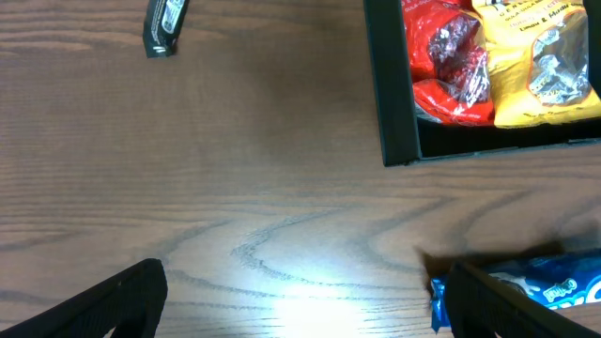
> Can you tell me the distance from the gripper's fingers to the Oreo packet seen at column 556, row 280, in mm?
282 millimeters
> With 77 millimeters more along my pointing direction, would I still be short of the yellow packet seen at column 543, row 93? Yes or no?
yes
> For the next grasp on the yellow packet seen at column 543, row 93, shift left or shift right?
right
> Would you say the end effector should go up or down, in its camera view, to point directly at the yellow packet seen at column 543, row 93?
up
